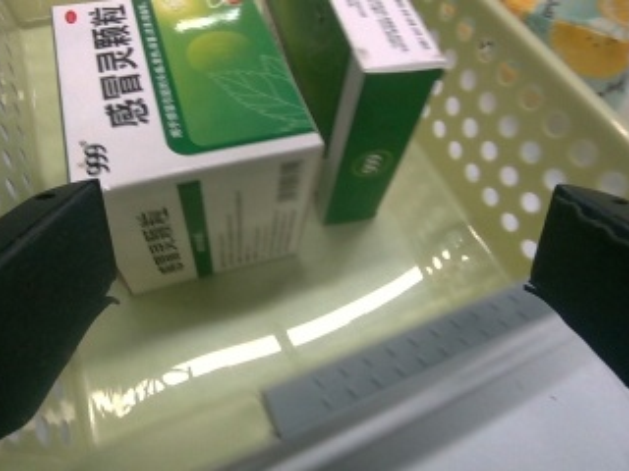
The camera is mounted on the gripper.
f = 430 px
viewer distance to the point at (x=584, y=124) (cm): 15.6
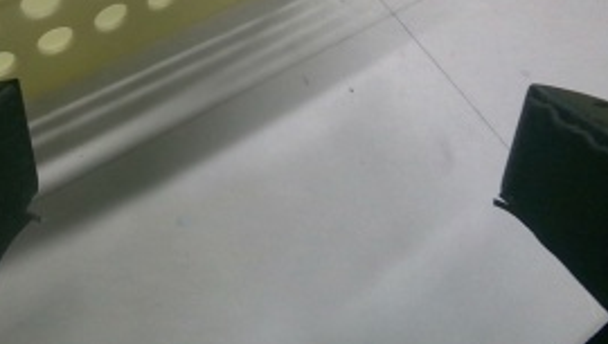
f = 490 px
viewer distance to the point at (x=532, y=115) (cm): 8.5
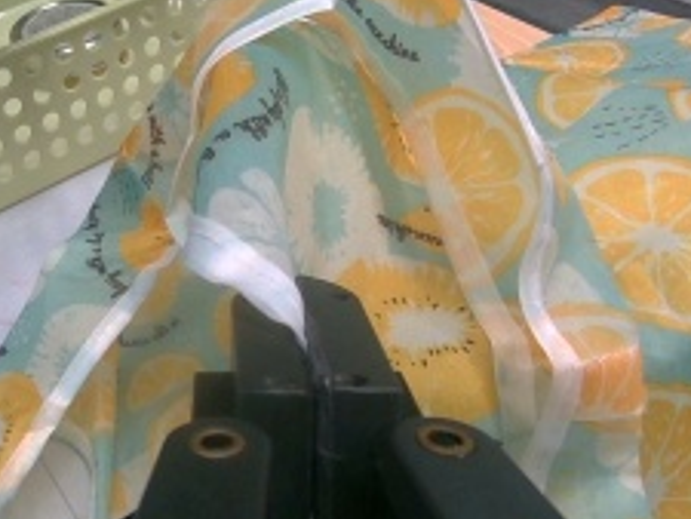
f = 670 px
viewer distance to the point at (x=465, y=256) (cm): 17.2
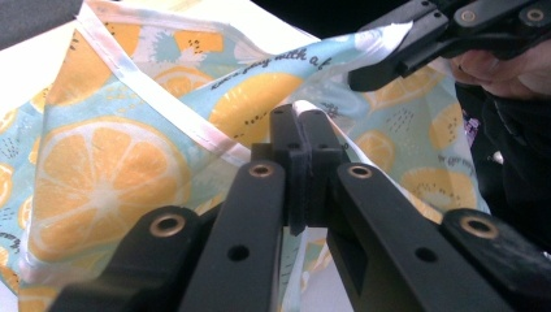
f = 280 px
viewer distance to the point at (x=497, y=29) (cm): 11.6
